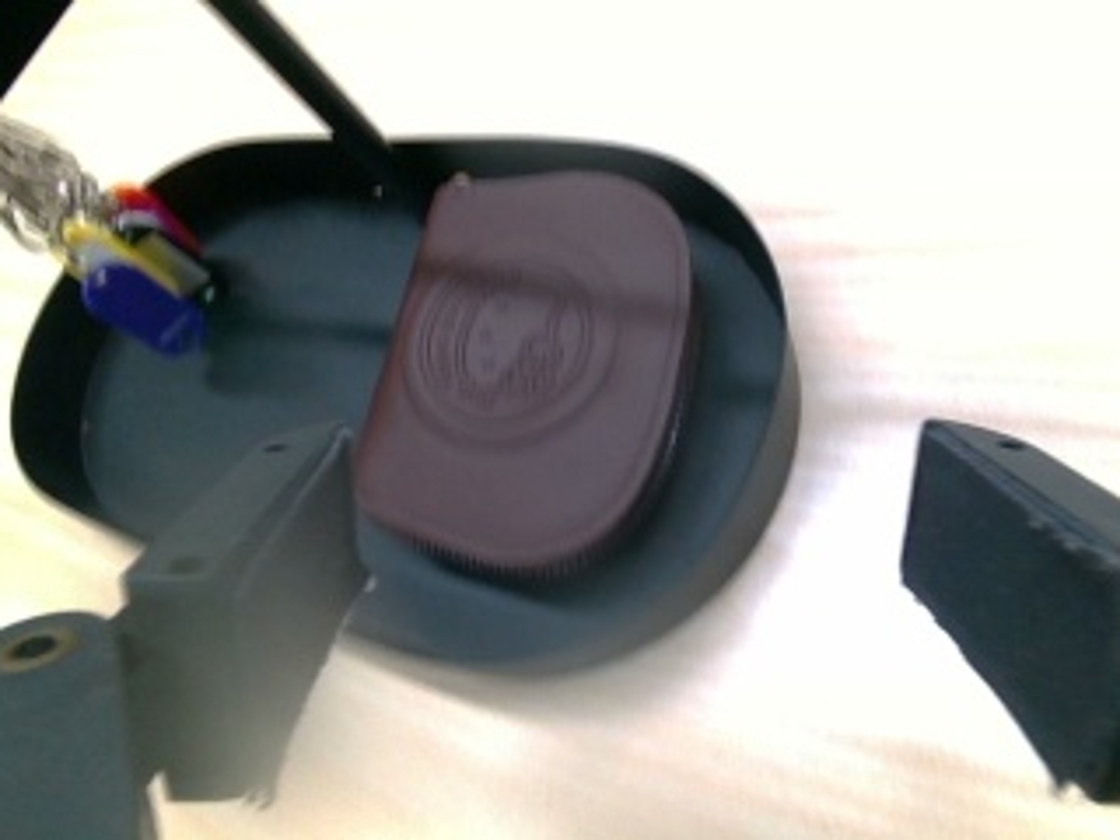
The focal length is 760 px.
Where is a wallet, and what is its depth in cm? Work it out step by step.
Pixel: (533, 362)
Endpoints: (479, 564), (596, 175)
Apparent span = √((596 − 479)² + (564 − 175)²) = 406 px
Physical span ≈ 10.6 cm
Distance = focal length × physical span / apparent span = 760 × 10.6 / 406 = 19.8 cm
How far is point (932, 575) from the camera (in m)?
0.10
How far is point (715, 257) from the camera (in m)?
0.22
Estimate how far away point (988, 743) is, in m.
0.15
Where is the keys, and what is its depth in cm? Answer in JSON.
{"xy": [141, 264], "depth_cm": 26.3}
